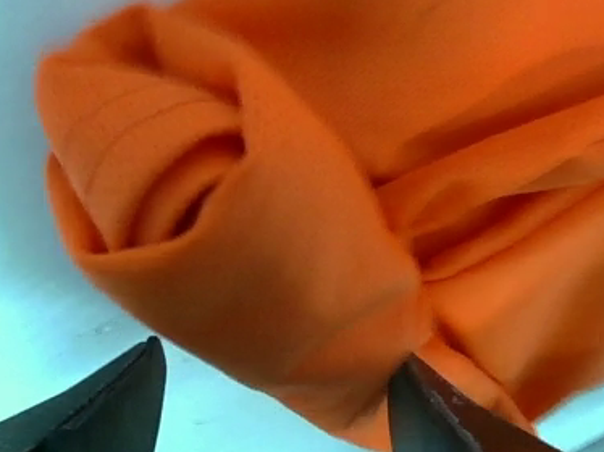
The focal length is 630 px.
Query: Does the surface at [304, 179] fall at a range of less than 0.05 m from the camera? Format: JSON
Result: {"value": false}
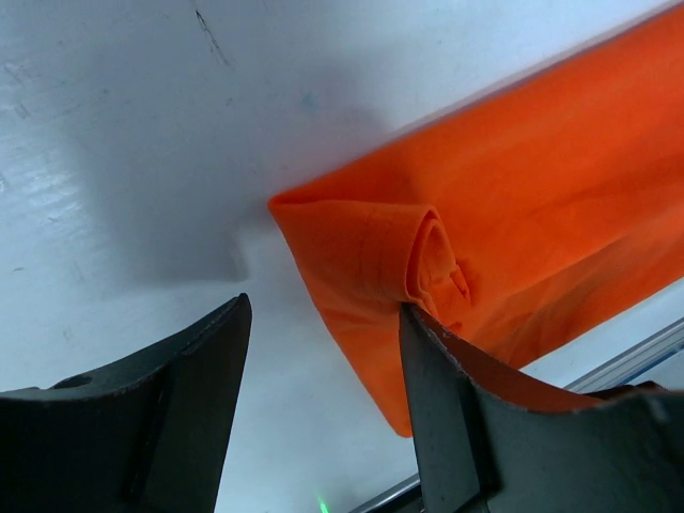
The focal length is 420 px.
Query: Does the surface at [329, 288] fall at a range of less than 0.1 m from the camera? Format: JSON
Result: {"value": false}
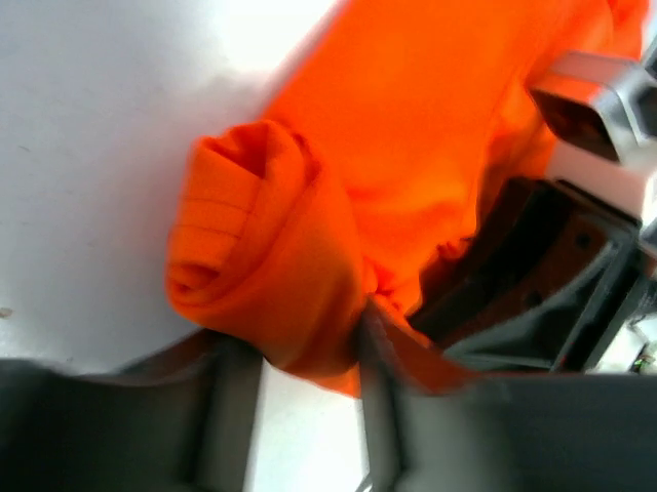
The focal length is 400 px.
Query: Does the surface at [275, 92] fall at a range of less than 0.3 m from the camera? Format: JSON
Result: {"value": true}
